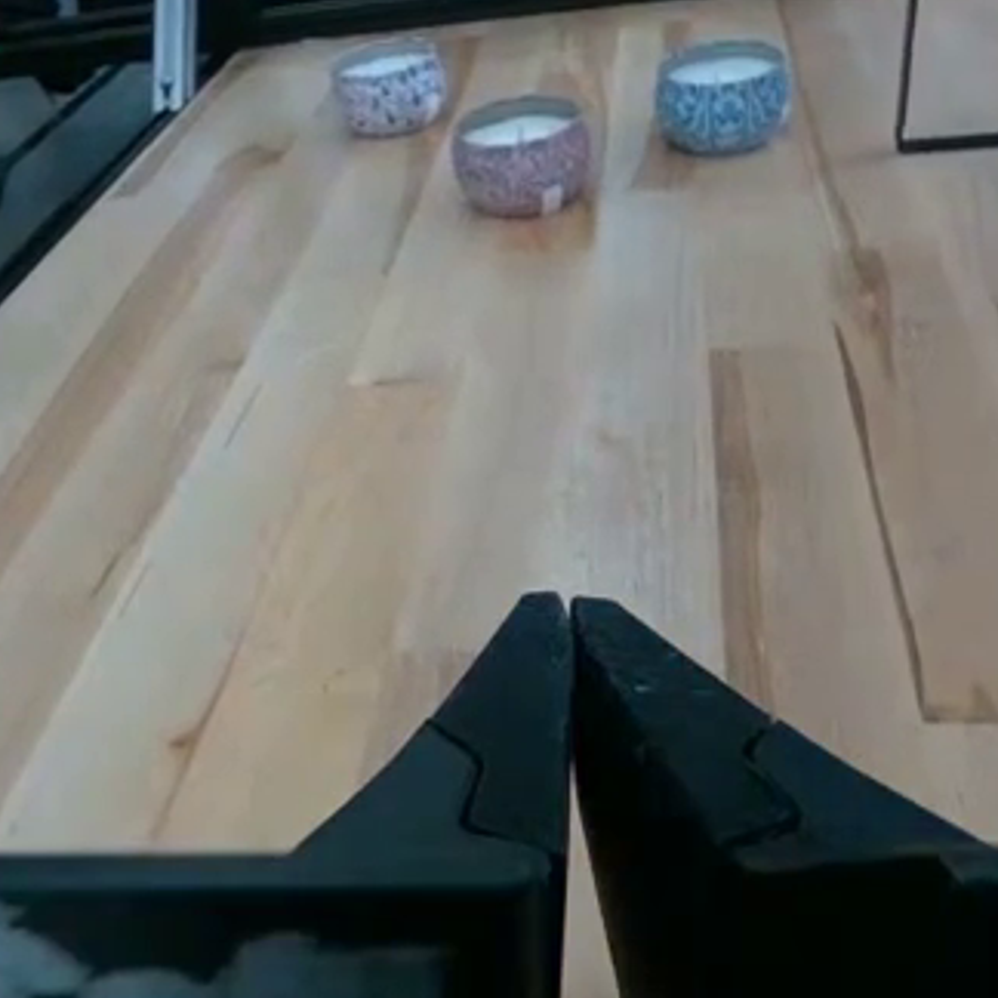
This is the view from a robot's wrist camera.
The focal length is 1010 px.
- the candle holder @ 389,78 physical width: 0.058 m
- more distant: the white candle @ 528,127 or the candle holder @ 389,78: The candle holder
